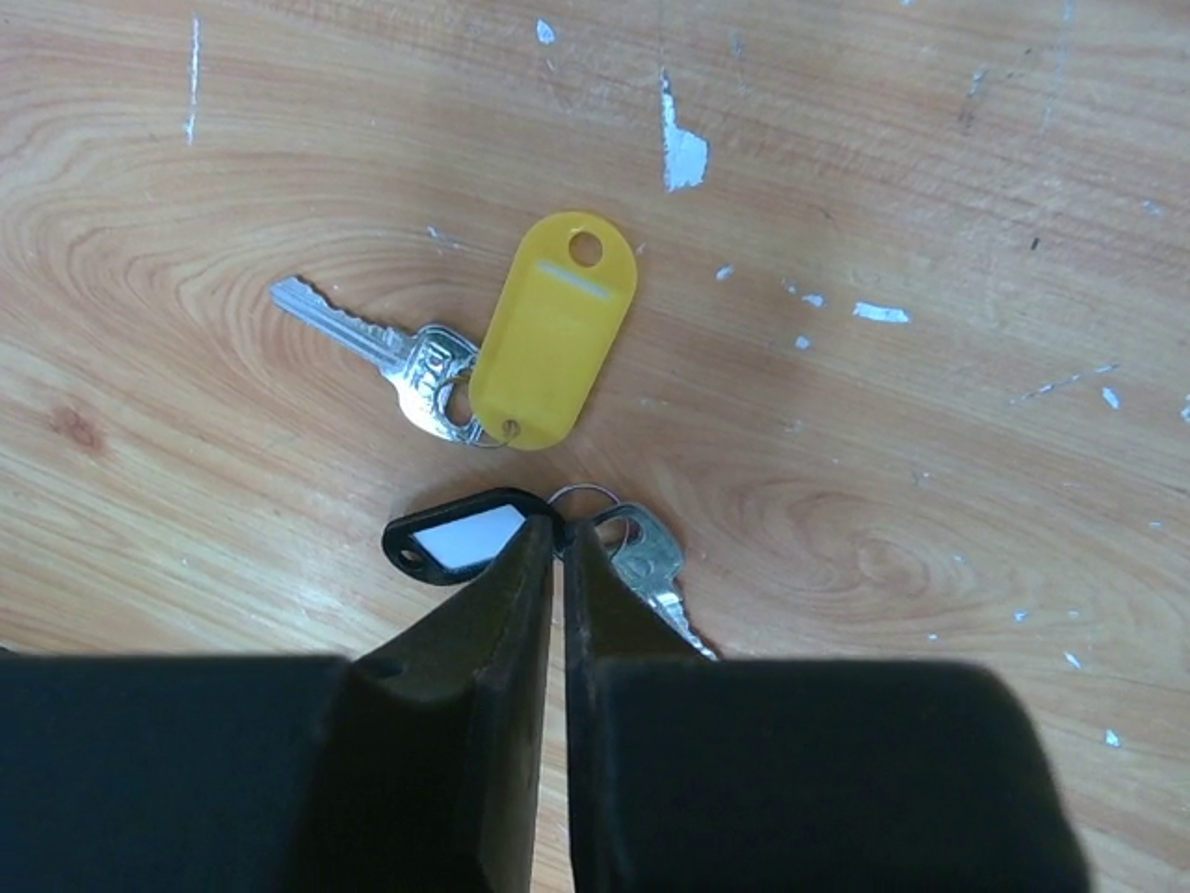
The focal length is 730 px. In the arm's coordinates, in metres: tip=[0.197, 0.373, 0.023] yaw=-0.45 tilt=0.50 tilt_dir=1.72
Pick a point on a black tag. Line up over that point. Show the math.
Black tag: pixel (456, 542)
Where the gripper would land: (570, 516)
Error right in the picture ≈ -0.027 m
Error up in the picture ≈ -0.009 m
Picture right, in the arm's axes = (cos(yaw), sin(yaw)) = (cos(-0.45), sin(-0.45)) = (0.900, -0.435)
Picture up, in the arm's axes = (-sin(yaw), cos(yaw)) = (0.435, 0.900)
Move = error right · picture right + error up · picture up = -0.027 · (0.900, -0.435) + (-0.009) · (0.435, 0.900) = (-0.028, 0.004) m
Target = tip + move = (0.197, 0.373) + (-0.028, 0.004) = (0.169, 0.377) m
Distance to move = √((-0.028)² + 0.004²) = 0.028 m
Lined up before the move (within 0.02 m)? 0.028 ≥ 0.02, so no
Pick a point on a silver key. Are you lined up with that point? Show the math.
Silver key: pixel (651, 564)
Where the gripper would land: (570, 516)
Error right in the picture ≈ 0.018 m
Error up in the picture ≈ -0.008 m
Picture right, in the arm's axes = (cos(yaw), sin(yaw)) = (cos(-0.45), sin(-0.45)) = (0.900, -0.435)
Picture up, in the arm's axes = (-sin(yaw), cos(yaw)) = (0.435, 0.900)
Move = error right · picture right + error up · picture up = 0.018 · (0.900, -0.435) + (-0.008) · (0.435, 0.900) = (0.013, -0.015) m
Target = tip + move = (0.197, 0.373) + (0.013, -0.015) = (0.210, 0.358) m
Distance to move = √(0.013² + (-0.015)²) = 0.01985 m
Lined up (within 0.02 m)? 0.01985 < 0.02, so yes
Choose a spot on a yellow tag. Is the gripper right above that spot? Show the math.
Yellow tag: pixel (553, 332)
Where the gripper would land: (570, 516)
Error right in the picture ≈ -0.002 m
Error up in the picture ≈ 0.043 m
Picture right, in the arm's axes = (cos(yaw), sin(yaw)) = (cos(-0.45), sin(-0.45)) = (0.900, -0.435)
Picture up, in the arm's axes = (-sin(yaw), cos(yaw)) = (0.435, 0.900)
Move = error right · picture right + error up · picture up = -0.002 · (0.900, -0.435) + 0.043 · (0.435, 0.900) = (0.017, 0.040) m
Target = tip + move = (0.197, 0.373) + (0.017, 0.040) = (0.214, 0.413) m
Distance to move = √(0.017² + 0.040²) = 0.043 m
Lined up (within 0.02 m)? 0.043 ≥ 0.02, so no
